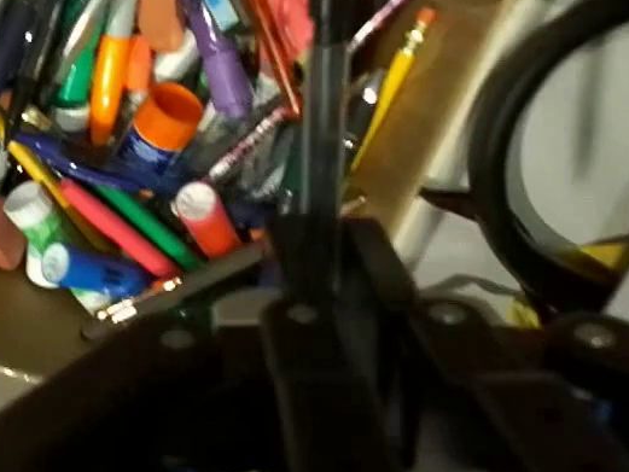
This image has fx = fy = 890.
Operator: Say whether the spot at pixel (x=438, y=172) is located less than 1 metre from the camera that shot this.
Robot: Yes
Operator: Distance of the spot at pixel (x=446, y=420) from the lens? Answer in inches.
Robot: 4.5 inches
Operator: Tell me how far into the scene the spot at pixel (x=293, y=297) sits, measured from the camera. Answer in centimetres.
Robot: 13.3 centimetres
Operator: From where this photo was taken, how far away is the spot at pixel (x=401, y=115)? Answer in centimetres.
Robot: 38.1 centimetres
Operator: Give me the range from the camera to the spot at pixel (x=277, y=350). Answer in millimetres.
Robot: 119 millimetres
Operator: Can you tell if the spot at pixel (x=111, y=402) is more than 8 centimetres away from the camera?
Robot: Yes
